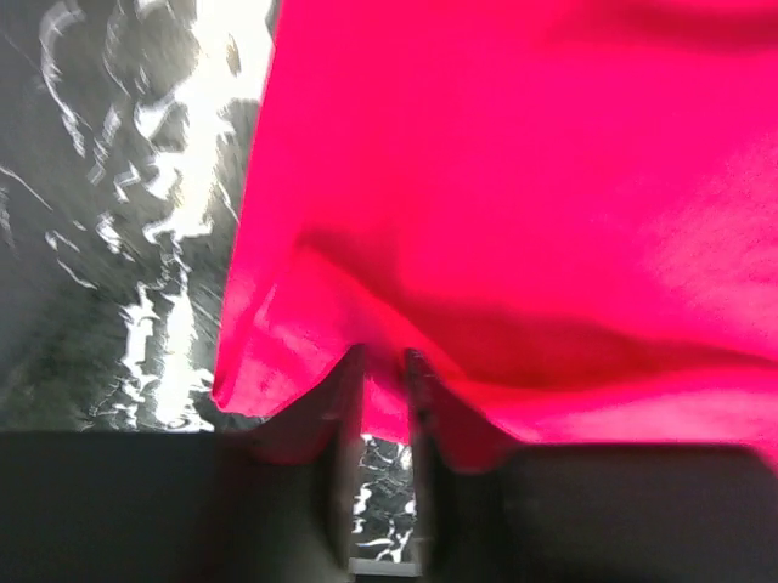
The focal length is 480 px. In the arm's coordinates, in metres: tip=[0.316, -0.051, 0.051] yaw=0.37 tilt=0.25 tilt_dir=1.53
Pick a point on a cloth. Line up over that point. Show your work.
Cloth: at (517, 191)
Going straight down, the gripper lands at: (375, 283)
Offset right in the image: about 0.050 m
Offset up in the image: about 0.037 m
Image right, in the arm's axes = (cos(yaw), sin(yaw)) = (cos(0.37), sin(0.37)) = (0.932, 0.362)
Image up, in the arm's axes = (-sin(yaw), cos(yaw)) = (-0.362, 0.932)
Move = offset right * image right + offset up * image up = 0.050 * (0.932, 0.362) + 0.037 * (-0.362, 0.932) = (0.033, 0.053) m
Target = tip + move = (0.316, -0.051) + (0.033, 0.053) = (0.349, 0.002) m
Length of the move = sqrt(0.033^2 + 0.053^2) = 0.062 m
Lined up before moving (within 0.02 m)? 0.062 >= 0.02, so no
